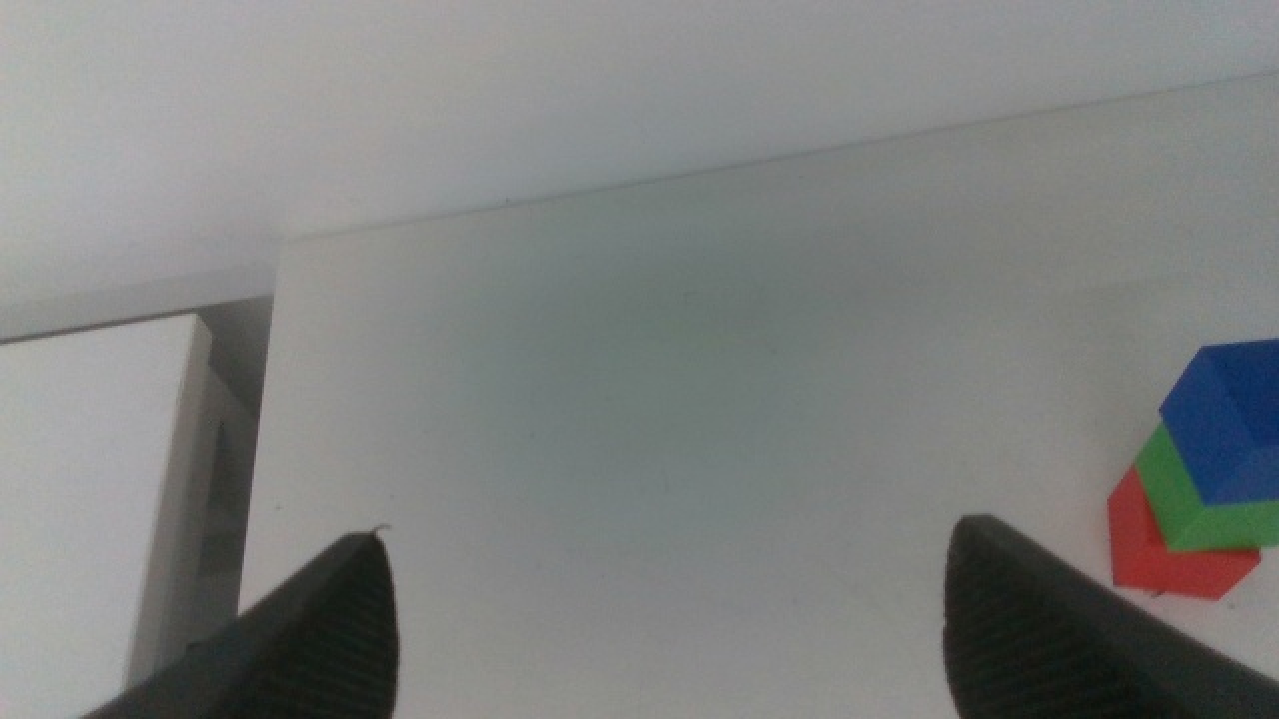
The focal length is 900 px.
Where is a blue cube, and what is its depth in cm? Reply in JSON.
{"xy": [1220, 410], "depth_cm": 37.1}
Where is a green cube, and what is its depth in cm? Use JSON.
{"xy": [1202, 526], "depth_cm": 40.9}
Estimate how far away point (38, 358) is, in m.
0.636
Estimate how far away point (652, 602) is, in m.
0.490
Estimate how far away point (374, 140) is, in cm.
61.1
